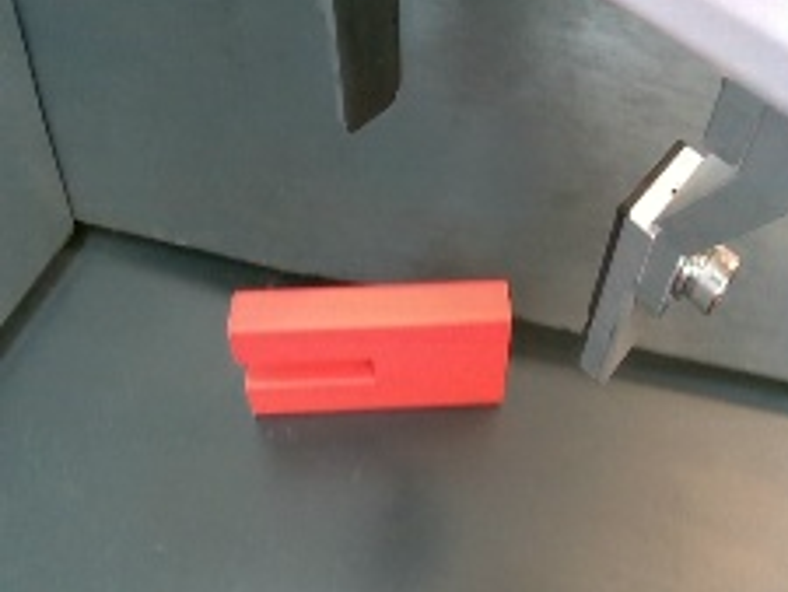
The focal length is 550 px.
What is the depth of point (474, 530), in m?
0.197
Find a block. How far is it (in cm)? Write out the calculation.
Position in the image: (372, 352)
Opposite edges: (233, 353), (509, 341)
Span in pixels = sqrt((509 - 233)^2 + (353 - 341)^2) = 276 px
Actual span ≈ 9.9 cm
Distance = focal length * actual span / span in pixels = 550 * 9.9 / 276 = 19.7 cm
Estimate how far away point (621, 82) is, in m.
0.223
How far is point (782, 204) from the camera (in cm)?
8.7
